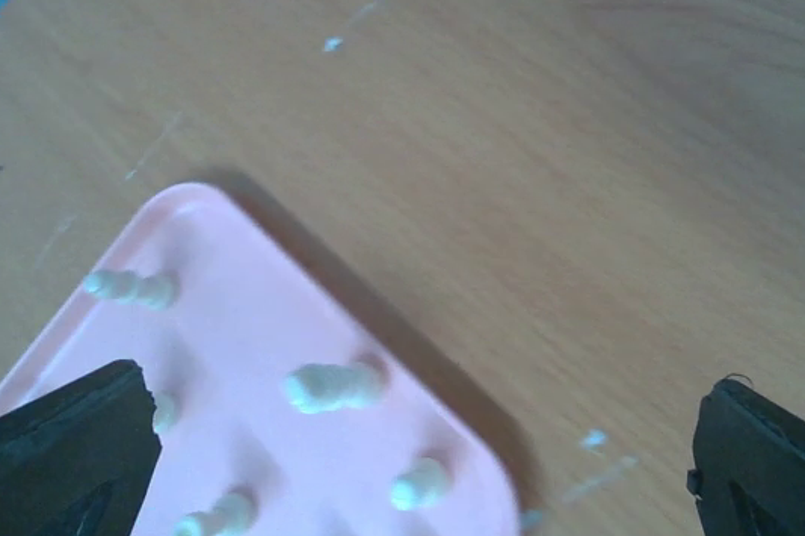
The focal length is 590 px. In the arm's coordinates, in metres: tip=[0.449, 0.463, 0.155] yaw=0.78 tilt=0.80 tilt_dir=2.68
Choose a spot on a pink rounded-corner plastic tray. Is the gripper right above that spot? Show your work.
Pink rounded-corner plastic tray: pixel (251, 317)
Going straight down, the gripper lands at: (544, 388)
Gap right in the image ≈ -0.125 m
Gap up in the image ≈ 0.028 m
Image right, in the arm's axes = (cos(yaw), sin(yaw)) = (cos(0.78), sin(0.78)) = (0.711, 0.703)
Image up, in the arm's axes = (-sin(yaw), cos(yaw)) = (-0.703, 0.711)
Move = gap right × image right + gap up × image up = -0.125 × (0.711, 0.703) + 0.028 × (-0.703, 0.711) = (-0.109, -0.068) m
Target = tip + move = (0.449, 0.463) + (-0.109, -0.068) = (0.340, 0.395) m
Length of the move = √((-0.109)² + (-0.068)²) = 0.128 m
Lined up (within 0.02 m)? 0.128 ≥ 0.02, so no
